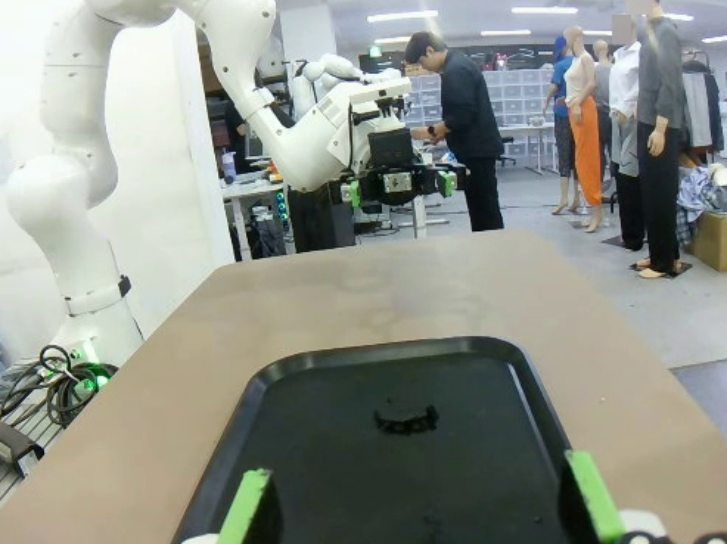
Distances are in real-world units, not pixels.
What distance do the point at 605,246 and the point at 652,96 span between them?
1237 millimetres

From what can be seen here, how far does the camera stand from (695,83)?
3414 mm

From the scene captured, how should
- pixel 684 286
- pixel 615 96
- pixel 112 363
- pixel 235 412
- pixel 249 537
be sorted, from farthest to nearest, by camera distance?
pixel 615 96
pixel 684 286
pixel 112 363
pixel 235 412
pixel 249 537

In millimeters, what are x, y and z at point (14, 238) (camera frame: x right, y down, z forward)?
(-1453, -162, 1916)

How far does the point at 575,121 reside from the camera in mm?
3766

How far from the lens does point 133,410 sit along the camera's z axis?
0.490 metres

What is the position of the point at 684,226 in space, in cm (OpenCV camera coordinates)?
(215.7, -33.7, 317.6)

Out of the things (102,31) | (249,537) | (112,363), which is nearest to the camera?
(249,537)

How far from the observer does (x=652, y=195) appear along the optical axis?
9.338 feet

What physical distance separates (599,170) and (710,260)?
1208 mm

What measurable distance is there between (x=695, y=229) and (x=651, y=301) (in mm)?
938

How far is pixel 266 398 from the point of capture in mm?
477

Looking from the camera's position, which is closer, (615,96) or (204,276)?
(204,276)

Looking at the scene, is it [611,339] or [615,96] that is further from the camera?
[615,96]

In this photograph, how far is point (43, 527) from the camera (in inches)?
12.78

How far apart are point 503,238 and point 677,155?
2.549m

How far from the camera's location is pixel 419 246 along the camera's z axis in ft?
2.938

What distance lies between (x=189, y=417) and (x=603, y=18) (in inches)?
240.10

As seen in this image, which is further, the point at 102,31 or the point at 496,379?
the point at 102,31

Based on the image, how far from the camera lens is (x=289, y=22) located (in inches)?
208.75

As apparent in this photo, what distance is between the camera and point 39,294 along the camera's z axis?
6.566 feet

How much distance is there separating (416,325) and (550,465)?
278mm

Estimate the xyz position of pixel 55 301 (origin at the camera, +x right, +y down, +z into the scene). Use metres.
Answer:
(-1.296, 0.107, 2.010)
